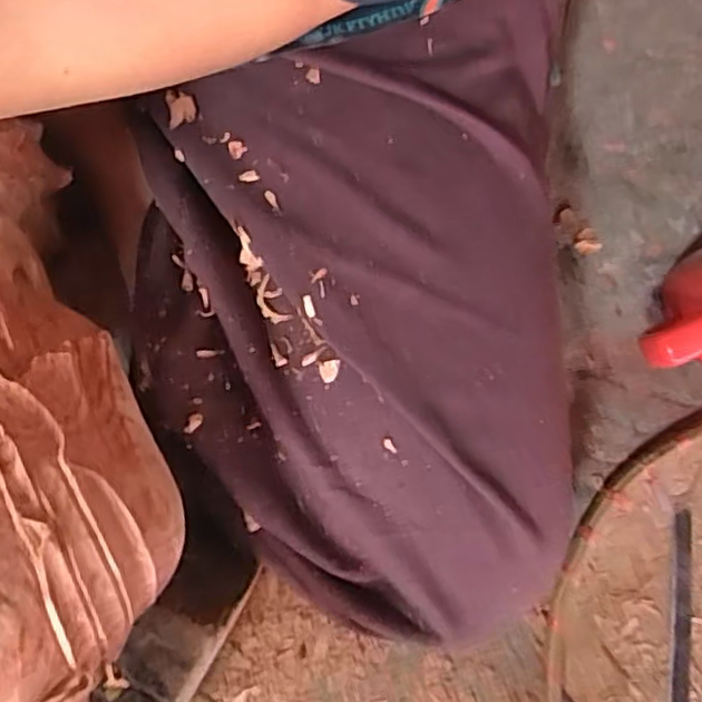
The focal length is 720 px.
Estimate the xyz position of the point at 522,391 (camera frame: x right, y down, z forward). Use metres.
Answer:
(0.067, 0.013, 0.287)

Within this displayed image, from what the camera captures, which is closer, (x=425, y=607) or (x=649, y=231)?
(x=425, y=607)

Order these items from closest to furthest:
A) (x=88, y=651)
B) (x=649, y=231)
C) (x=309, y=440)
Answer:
(x=88, y=651)
(x=309, y=440)
(x=649, y=231)

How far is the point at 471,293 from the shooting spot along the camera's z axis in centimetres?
28.4

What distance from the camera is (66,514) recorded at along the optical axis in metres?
0.193

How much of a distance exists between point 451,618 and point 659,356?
0.510 ft

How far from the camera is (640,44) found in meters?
0.427

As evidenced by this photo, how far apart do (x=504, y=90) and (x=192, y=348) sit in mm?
176

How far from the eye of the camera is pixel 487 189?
29.4cm

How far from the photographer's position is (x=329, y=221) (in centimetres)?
28.4

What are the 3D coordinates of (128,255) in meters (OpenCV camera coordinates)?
(-0.104, -0.047, 0.333)

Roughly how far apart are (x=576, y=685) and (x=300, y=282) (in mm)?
256

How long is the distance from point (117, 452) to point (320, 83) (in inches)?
6.66

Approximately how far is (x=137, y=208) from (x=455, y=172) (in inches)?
5.91

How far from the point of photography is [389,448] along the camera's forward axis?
0.278 meters

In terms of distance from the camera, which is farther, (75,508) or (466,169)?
(466,169)

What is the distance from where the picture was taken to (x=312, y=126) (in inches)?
11.35

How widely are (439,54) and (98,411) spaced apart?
0.196 metres

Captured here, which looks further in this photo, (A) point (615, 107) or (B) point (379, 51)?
(A) point (615, 107)

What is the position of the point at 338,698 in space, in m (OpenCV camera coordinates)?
(-0.006, 0.166, 0.394)

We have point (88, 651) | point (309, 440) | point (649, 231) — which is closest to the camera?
point (88, 651)

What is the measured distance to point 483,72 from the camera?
0.299m

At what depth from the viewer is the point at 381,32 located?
0.947 ft
